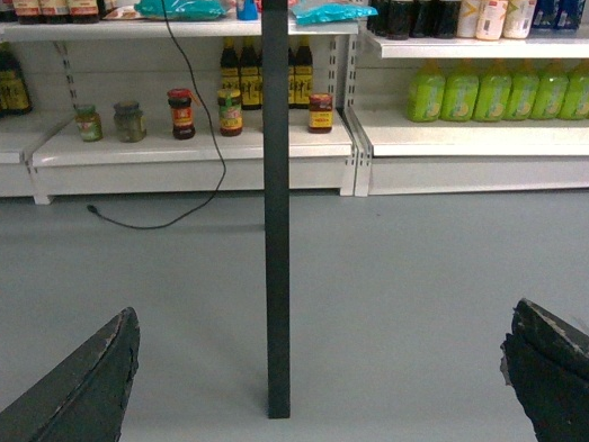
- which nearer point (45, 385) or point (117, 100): point (45, 385)
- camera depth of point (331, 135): 1.32 metres
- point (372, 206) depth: 1.33 metres
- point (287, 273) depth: 0.67 metres
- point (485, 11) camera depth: 1.23 metres
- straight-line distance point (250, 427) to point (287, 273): 0.26 metres
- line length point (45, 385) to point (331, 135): 1.28 metres
